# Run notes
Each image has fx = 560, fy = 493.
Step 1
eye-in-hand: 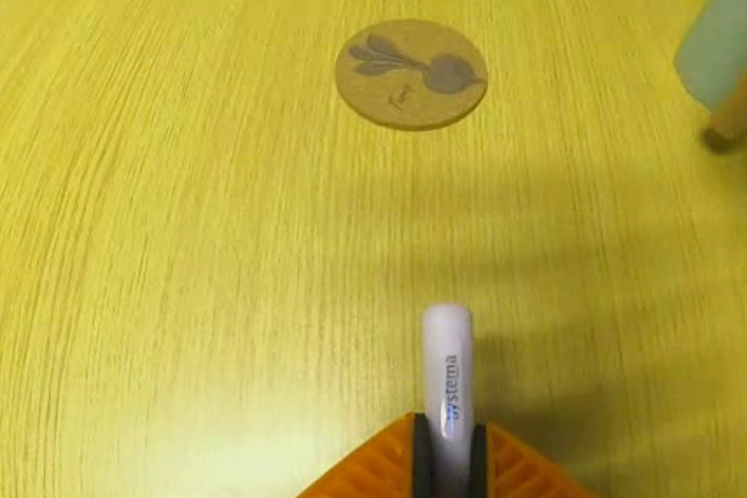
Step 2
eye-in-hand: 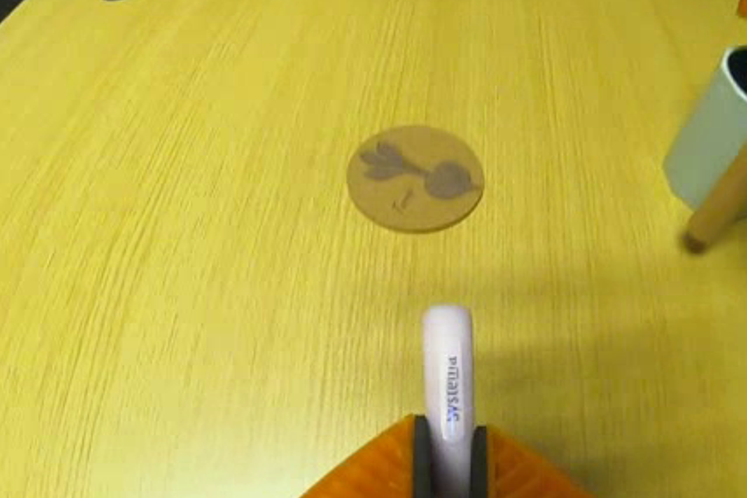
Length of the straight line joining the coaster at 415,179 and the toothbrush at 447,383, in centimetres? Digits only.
19.6
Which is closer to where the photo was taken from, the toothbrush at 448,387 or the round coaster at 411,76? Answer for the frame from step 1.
toothbrush
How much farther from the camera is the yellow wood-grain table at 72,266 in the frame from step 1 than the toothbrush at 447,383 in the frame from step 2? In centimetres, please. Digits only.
6.7
